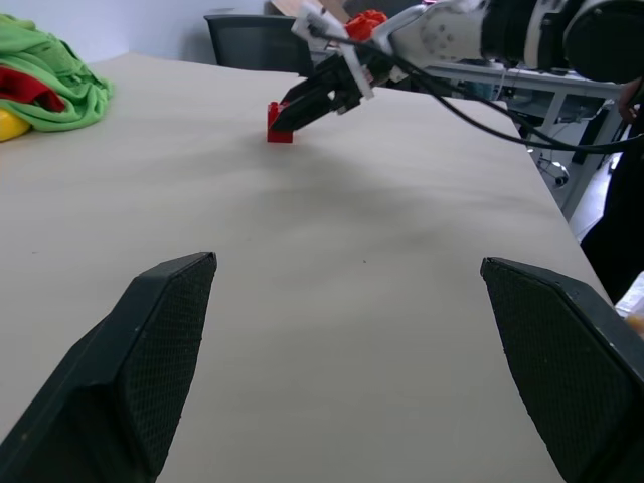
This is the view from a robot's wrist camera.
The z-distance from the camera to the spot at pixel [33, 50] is 18.0in.
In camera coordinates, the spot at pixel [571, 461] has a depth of 2.6in.
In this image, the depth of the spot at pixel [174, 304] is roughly 2.9in.
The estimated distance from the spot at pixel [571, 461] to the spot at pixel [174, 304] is 3.0in.
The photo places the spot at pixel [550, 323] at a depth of 2.9in.
